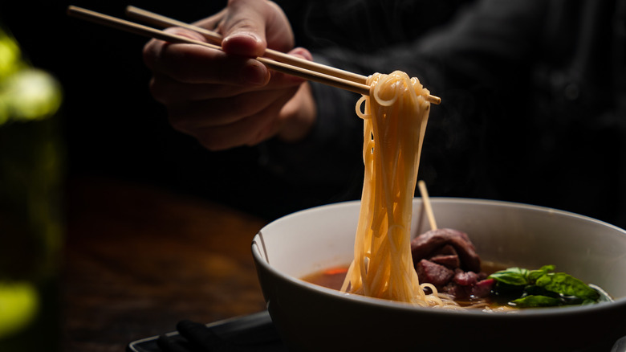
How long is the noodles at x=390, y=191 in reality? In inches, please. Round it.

5 inches.

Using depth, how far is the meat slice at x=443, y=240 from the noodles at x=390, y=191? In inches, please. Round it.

2 inches.

